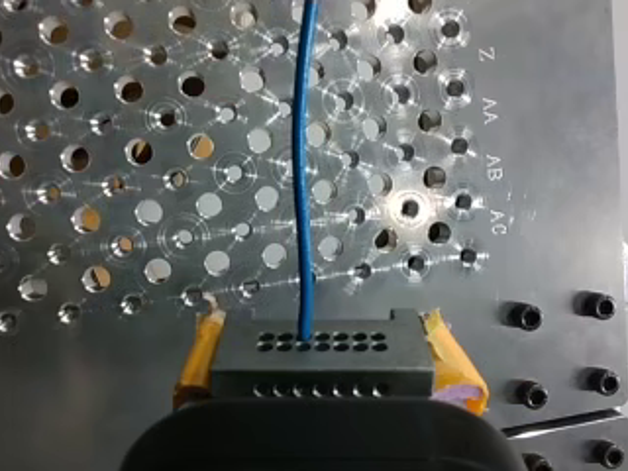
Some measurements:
[request] For this image, determine the depth of the point at (466, 438). Report lengths in meters. Leave out the unit.
[reply] 0.077
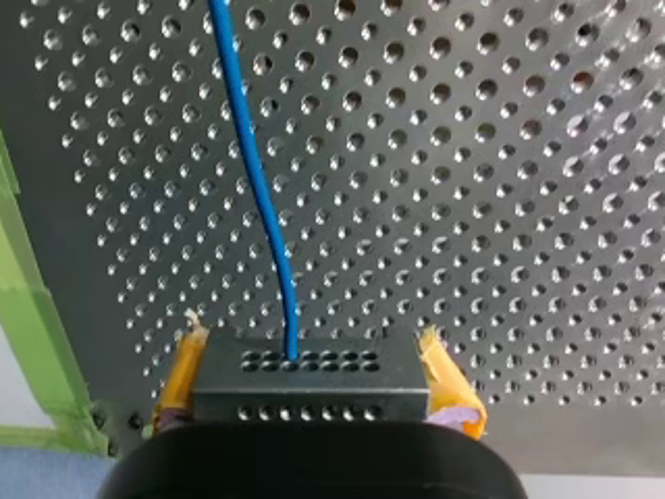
[request] For this image, determine the depth of the rigid-looking connector at (308, 394). Report lengths in meters. Leave out the unit.
[reply] 0.107
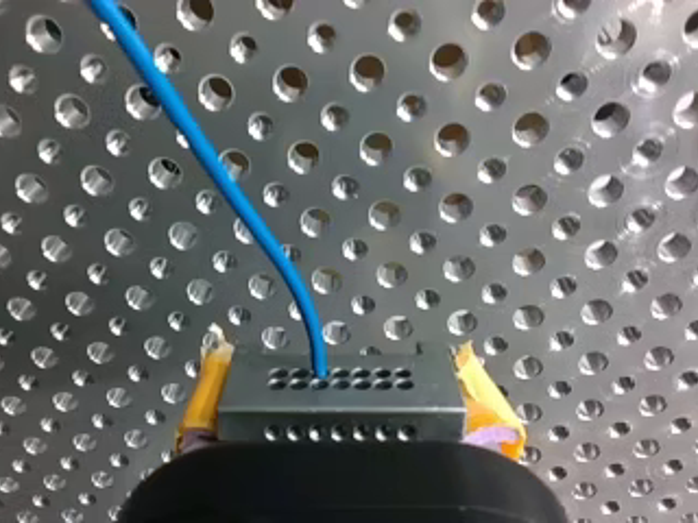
[request] For this image, determine the depth of the connector at (356, 417). Report lengths in meters. Leave out the unit.
[reply] 0.107
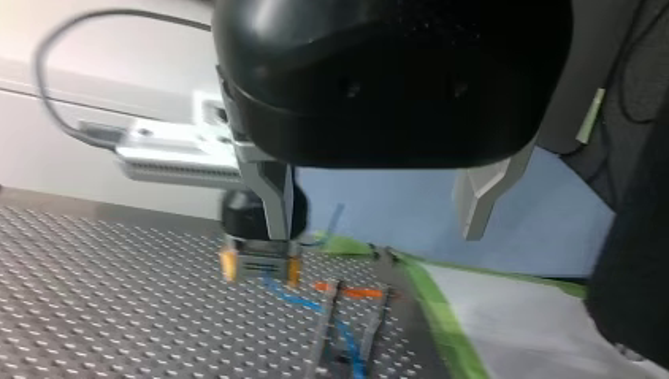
[request] For this image, determine the depth of the point at (650, 24). Report lengths in meters. Leave out the unit.
[reply] 1.018
